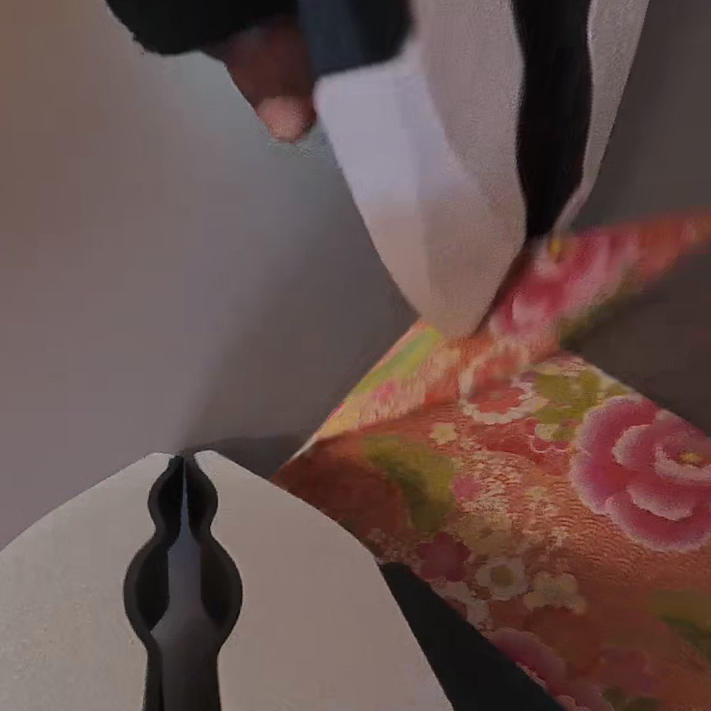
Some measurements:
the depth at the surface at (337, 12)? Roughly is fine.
4 inches.
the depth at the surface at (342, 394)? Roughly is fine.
6 inches.
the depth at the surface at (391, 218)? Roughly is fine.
5 inches.
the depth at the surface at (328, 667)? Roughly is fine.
3 inches.
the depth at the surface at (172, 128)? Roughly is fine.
7 inches.
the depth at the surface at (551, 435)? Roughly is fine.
6 inches.
